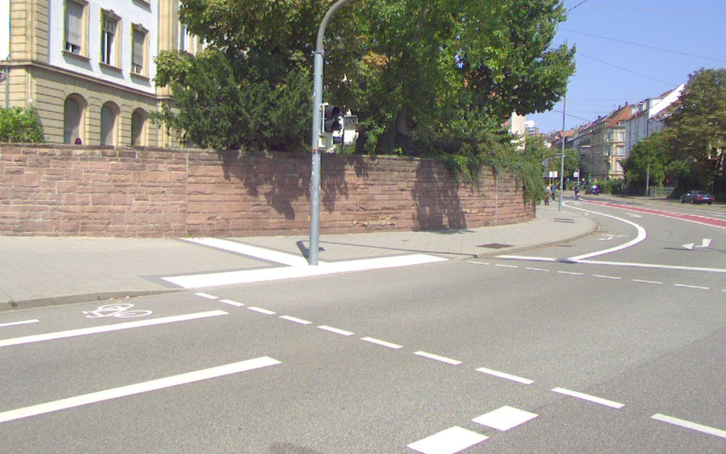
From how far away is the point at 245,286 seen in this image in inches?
371

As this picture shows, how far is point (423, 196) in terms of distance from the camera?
66.8 feet

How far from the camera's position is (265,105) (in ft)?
49.6

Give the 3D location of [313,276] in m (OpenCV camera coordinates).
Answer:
(-0.89, 0.84, 10.76)

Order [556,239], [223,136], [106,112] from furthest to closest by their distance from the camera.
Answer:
[106,112] > [556,239] > [223,136]

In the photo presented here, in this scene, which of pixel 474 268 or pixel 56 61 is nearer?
pixel 474 268

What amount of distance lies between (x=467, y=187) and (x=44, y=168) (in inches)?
557

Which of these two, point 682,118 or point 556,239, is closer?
point 556,239

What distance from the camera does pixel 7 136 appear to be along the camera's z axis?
14.4 m

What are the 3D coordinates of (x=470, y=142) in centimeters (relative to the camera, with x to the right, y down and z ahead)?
(414, -321, 2400)

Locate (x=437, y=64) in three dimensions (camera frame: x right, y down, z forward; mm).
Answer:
(2370, -5052, 19634)

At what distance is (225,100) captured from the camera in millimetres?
14789

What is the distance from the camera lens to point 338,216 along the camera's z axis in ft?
59.3

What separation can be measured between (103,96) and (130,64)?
11.3ft

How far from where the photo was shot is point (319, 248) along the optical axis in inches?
570

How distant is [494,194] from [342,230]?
808 centimetres

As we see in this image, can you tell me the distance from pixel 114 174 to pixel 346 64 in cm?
669

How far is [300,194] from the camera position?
56.7 ft

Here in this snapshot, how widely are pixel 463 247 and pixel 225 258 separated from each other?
6.40 m

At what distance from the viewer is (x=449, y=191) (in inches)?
839

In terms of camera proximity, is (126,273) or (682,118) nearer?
(126,273)

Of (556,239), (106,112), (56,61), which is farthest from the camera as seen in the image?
(106,112)

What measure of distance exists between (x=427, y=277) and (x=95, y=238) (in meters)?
8.24
